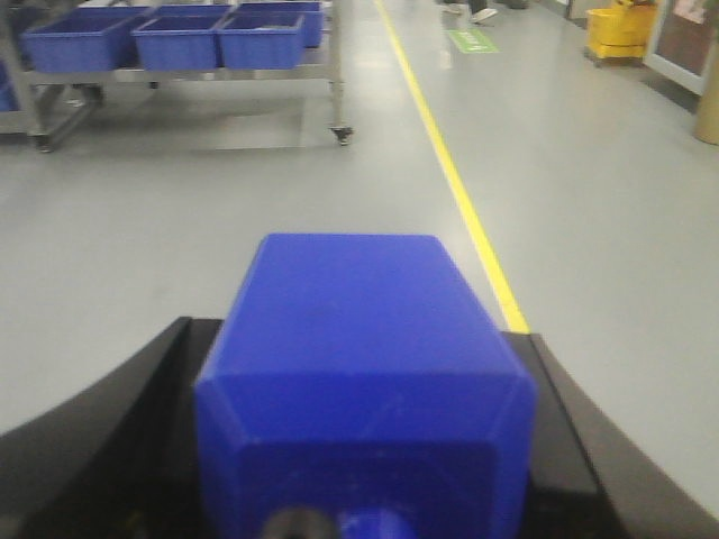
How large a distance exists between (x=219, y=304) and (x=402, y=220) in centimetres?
74.7

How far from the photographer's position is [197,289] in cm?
180.1

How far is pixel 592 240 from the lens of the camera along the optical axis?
6.208 ft

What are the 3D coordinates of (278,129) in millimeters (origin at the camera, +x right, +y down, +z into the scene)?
(-344, -589, 2843)

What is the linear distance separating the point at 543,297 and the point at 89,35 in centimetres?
207.5

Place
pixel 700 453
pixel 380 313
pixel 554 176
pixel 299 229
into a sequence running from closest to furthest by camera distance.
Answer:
pixel 380 313 → pixel 700 453 → pixel 299 229 → pixel 554 176

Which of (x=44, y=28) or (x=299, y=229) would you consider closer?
(x=299, y=229)

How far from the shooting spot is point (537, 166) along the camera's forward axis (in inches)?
93.58

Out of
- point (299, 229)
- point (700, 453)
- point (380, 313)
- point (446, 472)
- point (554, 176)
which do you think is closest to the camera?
point (446, 472)

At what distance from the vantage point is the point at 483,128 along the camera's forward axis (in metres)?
2.746

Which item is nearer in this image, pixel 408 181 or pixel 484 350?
pixel 484 350

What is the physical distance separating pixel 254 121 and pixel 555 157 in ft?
4.949

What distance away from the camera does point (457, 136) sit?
2.692 metres

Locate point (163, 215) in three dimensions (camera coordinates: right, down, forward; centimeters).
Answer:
(-71.1, -11.6, 218.2)

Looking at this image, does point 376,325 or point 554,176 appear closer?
point 376,325

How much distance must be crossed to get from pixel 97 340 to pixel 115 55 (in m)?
1.422

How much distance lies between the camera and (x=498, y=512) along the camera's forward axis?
2.78 inches

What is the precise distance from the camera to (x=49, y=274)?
1.872 meters

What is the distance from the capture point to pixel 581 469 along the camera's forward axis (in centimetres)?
7.6

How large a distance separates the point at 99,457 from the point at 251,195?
7.436ft

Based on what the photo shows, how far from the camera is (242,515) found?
0.228 ft

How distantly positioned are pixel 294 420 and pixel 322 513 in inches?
0.47

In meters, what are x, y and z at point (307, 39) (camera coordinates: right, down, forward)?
(-0.187, -1.004, 2.733)
